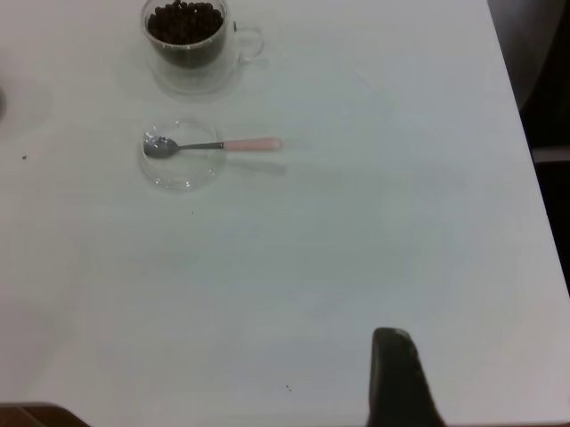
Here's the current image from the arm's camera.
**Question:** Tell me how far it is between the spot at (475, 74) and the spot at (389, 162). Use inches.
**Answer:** 6.1 in

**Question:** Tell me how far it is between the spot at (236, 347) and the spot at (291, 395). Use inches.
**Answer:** 2.4 in

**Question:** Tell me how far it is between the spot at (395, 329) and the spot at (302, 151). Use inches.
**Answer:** 8.0 in

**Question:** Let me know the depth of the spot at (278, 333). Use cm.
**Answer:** 46.9 cm

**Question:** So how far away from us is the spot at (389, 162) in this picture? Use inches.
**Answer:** 21.6 in

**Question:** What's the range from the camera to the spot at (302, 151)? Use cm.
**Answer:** 55.7 cm

